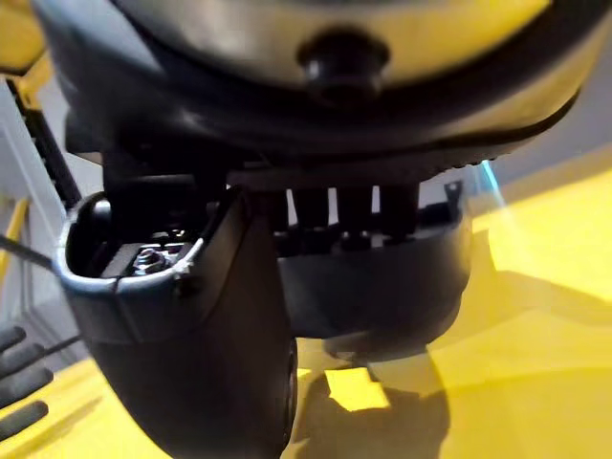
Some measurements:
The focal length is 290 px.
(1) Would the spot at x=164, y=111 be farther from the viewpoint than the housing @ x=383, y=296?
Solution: no
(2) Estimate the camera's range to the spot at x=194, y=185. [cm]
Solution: 6.5
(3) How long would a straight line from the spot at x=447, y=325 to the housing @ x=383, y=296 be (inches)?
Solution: 0.9
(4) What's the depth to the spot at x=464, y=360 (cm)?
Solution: 9.4
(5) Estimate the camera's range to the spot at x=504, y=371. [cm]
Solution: 10.6
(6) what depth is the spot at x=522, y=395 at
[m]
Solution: 0.086
